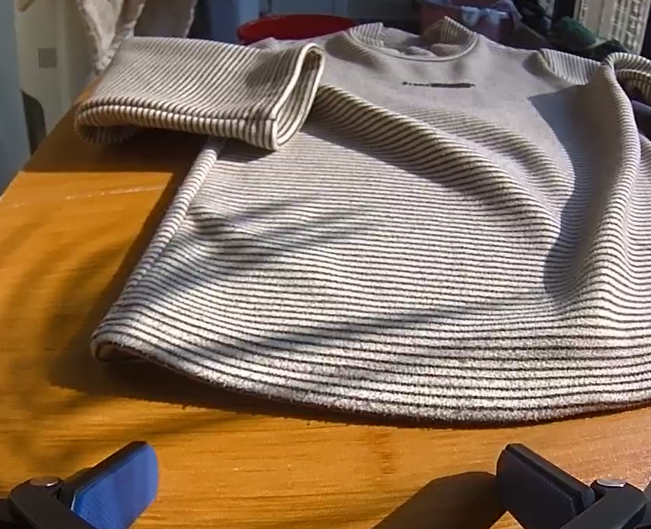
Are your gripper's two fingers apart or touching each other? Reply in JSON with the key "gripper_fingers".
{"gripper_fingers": "apart"}

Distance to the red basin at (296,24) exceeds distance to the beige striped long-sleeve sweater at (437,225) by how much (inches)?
Just about 46.5 inches.

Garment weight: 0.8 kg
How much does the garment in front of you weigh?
0.8 kg

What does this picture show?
A striped long-sleeve top lies on a sunlit wooden table, with two gripper fingers at the bottom edge and some household items in the background.

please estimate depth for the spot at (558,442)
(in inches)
6.1 inches from the camera.

